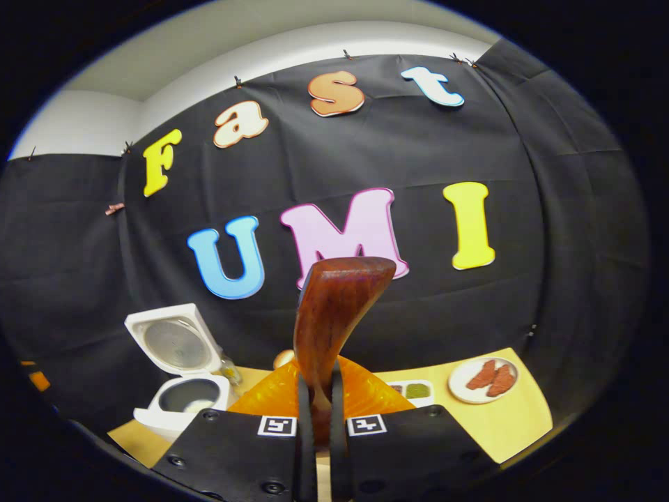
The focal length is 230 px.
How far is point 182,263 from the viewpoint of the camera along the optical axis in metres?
0.773

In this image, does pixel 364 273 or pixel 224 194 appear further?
pixel 224 194

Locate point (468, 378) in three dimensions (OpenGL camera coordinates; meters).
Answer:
(0.385, -0.393, -0.438)

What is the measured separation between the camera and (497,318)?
63.9 centimetres

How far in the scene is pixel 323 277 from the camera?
8.0 centimetres

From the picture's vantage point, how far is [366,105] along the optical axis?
0.632m

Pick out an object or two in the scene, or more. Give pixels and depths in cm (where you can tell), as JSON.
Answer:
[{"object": "plate", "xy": [484, 376], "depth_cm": 40.6}, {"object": "cooker", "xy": [181, 401]}, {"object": "dish", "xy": [414, 390], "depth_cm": 46.5}, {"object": "spoon handle", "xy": [334, 314], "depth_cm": 8.4}]

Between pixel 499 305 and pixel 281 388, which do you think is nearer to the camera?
pixel 281 388

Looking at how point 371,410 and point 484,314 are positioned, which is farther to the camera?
point 484,314

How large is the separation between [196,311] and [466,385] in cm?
74.0

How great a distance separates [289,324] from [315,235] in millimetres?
373

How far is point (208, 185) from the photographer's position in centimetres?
73.4

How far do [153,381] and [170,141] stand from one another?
1.458 meters

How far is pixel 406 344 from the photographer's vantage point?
27.33 inches

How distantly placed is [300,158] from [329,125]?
0.177 m

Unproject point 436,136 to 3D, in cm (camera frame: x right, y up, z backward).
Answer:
(35.8, 44.3, -61.0)

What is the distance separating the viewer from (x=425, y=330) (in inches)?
26.84

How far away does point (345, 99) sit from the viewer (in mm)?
644
